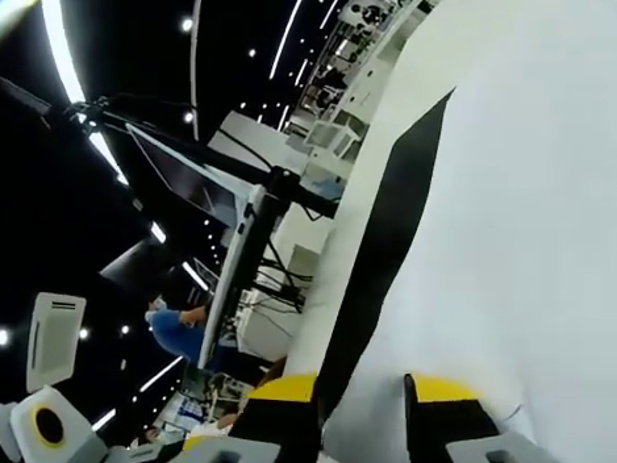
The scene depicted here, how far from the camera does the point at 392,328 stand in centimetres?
15.1

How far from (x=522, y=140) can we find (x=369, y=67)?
263.2 cm

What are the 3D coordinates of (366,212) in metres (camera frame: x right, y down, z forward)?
(0.066, -0.022, 0.315)

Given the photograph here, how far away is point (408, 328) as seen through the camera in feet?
0.449

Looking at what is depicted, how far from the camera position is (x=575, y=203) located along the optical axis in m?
0.063

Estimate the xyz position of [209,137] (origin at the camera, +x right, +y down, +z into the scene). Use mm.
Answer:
(-1880, -1749, 4768)

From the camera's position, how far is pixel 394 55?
7.101 ft

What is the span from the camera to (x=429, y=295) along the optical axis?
0.132m

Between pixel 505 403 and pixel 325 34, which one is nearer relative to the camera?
pixel 505 403

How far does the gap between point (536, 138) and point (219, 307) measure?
37.8 cm

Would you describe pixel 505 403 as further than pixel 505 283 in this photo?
No

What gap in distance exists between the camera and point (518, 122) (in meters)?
0.109

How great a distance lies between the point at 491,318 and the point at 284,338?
1583mm

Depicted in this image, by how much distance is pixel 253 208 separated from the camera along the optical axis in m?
0.352

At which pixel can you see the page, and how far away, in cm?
(559, 197), 7.1 cm

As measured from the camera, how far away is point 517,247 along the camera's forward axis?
0.085m

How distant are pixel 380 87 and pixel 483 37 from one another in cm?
233.2

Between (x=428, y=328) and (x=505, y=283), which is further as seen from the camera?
(x=428, y=328)
